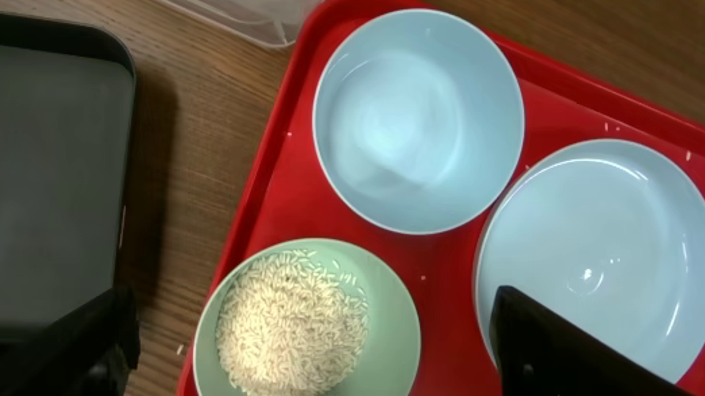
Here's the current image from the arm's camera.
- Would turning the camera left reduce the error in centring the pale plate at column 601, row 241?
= no
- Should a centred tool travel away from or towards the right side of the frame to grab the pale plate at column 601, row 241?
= towards
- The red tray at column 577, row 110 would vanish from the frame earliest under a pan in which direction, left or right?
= left
